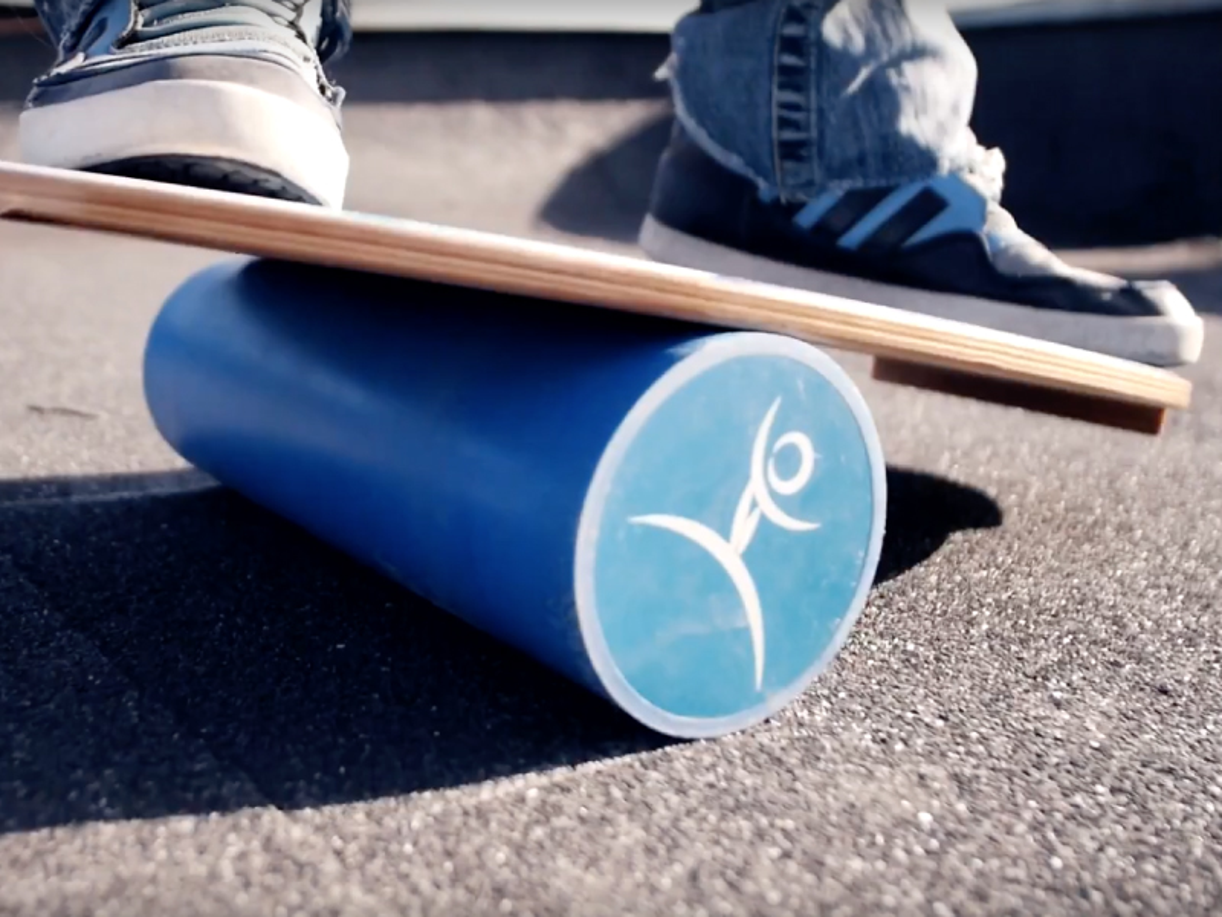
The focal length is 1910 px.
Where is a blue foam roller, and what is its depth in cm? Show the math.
Position in the image: (549, 474)
Endpoints: (151, 333), (866, 584)
Size in pixels = sqrt((866 - 151)**2 + (584 - 333)**2) = 758 px
Physical size ~ 28.4 cm
Depth = focal length * physical size / size in pixels = 1910 * 28.4 / 758 = 71.6 cm
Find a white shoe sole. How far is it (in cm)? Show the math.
Position in the image: (961, 309)
Endpoints: (640, 245), (1199, 350)
Size in pixels = sqrt((1199 - 640)**2 + (350 - 245)**2) = 569 px
Physical size ~ 28.3 cm
Depth = focal length * physical size / size in pixels = 1910 * 28.3 / 569 = 95.0 cm
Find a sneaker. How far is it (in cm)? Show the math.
Position in the image: (911, 255)
Endpoints: (654, 196), (1199, 324)
Size in pixels = sqrt((1199 - 654)**2 + (324 - 196)**2) = 560 px
Physical size ~ 27.9 cm
Depth = focal length * physical size / size in pixels = 1910 * 27.9 / 560 = 95.2 cm
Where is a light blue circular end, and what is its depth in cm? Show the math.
Position in the image: (730, 535)
Endpoints: (666, 734), (792, 340)
Size in pixels = sqrt((792 - 666)**2 + (734 - 340)**2) = 414 px
Physical size ~ 15.2 cm
Depth = focal length * physical size / size in pixels = 1910 * 15.2 / 414 = 70.1 cm
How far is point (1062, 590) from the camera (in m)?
0.860
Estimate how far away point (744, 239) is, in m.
0.972
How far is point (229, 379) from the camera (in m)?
0.855
